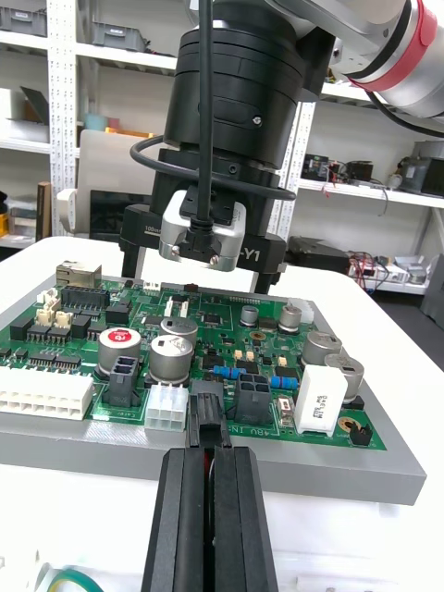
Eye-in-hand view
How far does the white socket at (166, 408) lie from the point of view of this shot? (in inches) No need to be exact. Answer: Approximately 5 inches.
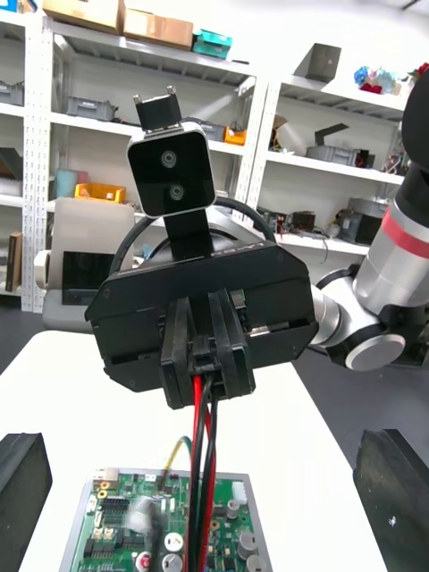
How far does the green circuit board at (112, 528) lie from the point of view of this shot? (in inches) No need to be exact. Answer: Approximately 13 inches.
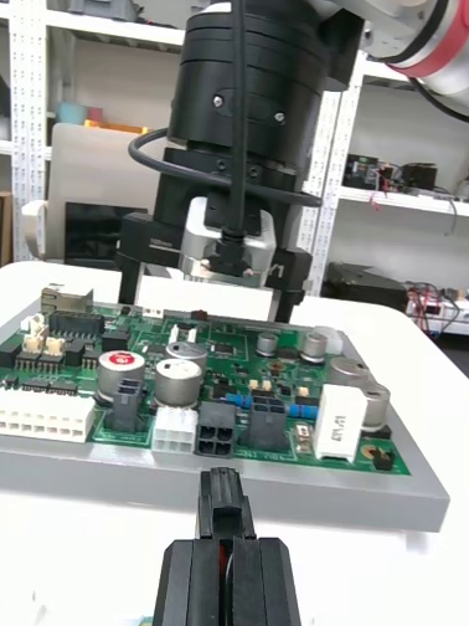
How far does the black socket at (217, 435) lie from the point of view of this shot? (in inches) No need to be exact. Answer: Approximately 6 inches.
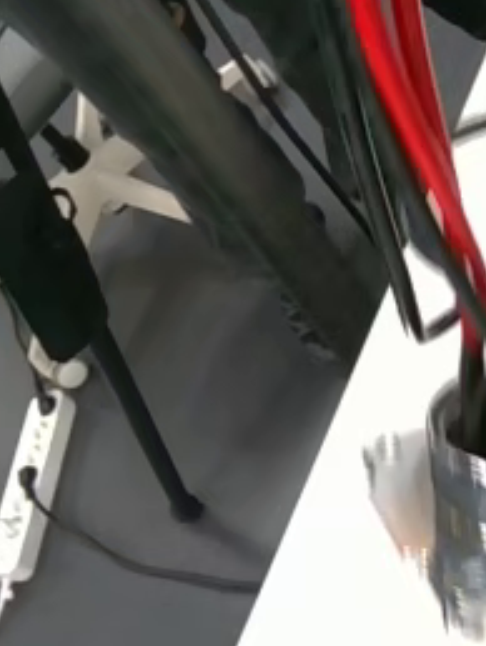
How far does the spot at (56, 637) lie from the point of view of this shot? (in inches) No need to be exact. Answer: Approximately 48 inches.
